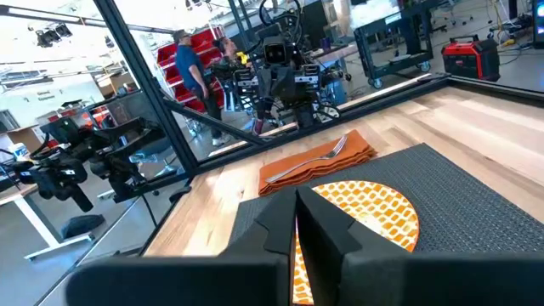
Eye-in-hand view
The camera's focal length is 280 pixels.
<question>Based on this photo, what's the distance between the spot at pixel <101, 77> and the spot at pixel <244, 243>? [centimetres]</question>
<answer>537.5 centimetres</answer>
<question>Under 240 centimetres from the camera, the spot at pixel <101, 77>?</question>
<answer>Nope</answer>
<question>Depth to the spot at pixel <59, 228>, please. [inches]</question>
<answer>118.2 inches</answer>
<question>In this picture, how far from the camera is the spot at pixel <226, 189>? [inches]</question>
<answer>25.3 inches</answer>
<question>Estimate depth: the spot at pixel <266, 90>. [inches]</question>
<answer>21.7 inches</answer>
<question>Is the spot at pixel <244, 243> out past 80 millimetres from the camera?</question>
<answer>Nope</answer>
